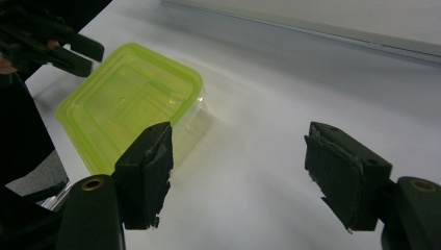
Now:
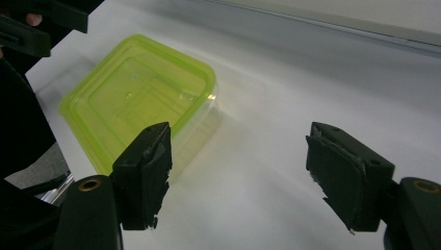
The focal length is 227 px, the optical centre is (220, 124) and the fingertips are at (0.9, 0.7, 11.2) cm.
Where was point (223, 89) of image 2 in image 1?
[210, 92]
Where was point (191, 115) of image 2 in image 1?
[180, 117]
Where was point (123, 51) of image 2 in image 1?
[117, 59]
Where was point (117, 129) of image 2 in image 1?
[111, 134]
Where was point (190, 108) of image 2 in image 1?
[179, 111]
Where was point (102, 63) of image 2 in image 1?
[98, 70]
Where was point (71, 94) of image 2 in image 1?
[68, 100]
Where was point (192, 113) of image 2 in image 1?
[181, 115]
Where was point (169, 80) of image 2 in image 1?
[160, 85]
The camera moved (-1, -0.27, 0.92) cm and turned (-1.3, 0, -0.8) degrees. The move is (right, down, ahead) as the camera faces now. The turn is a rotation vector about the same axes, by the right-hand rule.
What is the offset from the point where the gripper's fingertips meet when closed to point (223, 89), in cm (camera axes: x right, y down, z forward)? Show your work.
In image 1: (210, 92)
Lens distortion: small, but the parallax is too slight for a reliable depth
Estimated depth: about 22.2 cm
Right of the camera = (x - centre x) * depth / focal length = (223 - 220) * 22.2 / 227 = 0.3 cm
Down from the camera = (y - centre y) * depth / focal length = (89 - 124) * 22.2 / 227 = -3.4 cm
From the fingertips = (right, down, depth) - fingertips = (0.3, -3.4, 22.2) - (0.9, 0.7, 11.2) = (-0.6, -4.1, 11.0) cm
Between the fingers? no
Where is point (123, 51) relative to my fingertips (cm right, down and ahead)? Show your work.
In image 1: (117, 59)
Lens distortion: small
With the camera's turn undone = (117, 59) rotated by (1.3, 0, 0.8) degrees = (117, 52)
Parallax in x = 117 - 123 = -6 px, too small to triangulate
Estimated depth: about 23.9 cm
Right of the camera = (x - centre x) * depth / focal length = (123 - 220) * 23.9 / 227 = -10.2 cm
Down from the camera = (y - centre y) * depth / focal length = (51 - 124) * 23.9 / 227 = -7.7 cm
From the fingertips = (right, down, depth) - fingertips = (-10.2, -7.7, 23.9) - (0.9, 0.7, 11.2) = (-11.1, -8.4, 12.7) cm
Between the fingers? no
